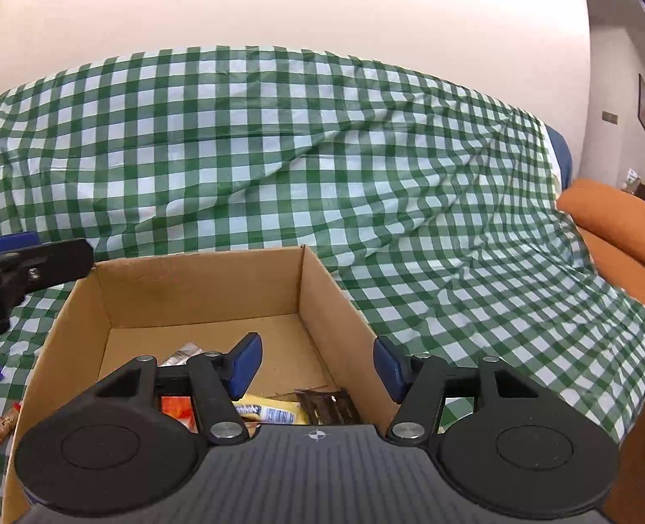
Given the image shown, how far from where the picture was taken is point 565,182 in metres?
0.93

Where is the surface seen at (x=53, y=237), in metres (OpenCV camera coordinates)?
(-0.530, -0.053, 0.435)

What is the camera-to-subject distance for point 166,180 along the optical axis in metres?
0.51

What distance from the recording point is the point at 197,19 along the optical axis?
1.636ft

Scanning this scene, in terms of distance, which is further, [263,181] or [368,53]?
[368,53]

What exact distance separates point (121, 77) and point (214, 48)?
198 millimetres

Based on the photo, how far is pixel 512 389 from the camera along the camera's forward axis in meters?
0.07

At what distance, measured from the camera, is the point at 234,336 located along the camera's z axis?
370mm

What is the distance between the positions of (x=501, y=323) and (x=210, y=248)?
55.2 cm

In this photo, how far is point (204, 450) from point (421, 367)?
67mm

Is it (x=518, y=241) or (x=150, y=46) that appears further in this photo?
(x=518, y=241)

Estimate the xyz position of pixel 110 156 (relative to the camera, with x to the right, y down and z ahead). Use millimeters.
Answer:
(-399, -203, 458)

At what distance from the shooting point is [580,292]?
0.57 meters

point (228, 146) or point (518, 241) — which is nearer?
point (228, 146)

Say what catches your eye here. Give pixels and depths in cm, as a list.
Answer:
- cardboard box [196, 280]: 35.3 cm
- dark chocolate bar [327, 408]: 26.6 cm

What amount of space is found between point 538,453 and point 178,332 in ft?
1.30

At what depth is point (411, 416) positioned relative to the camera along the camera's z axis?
0.201ft

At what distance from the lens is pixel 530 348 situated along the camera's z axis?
1.383 feet
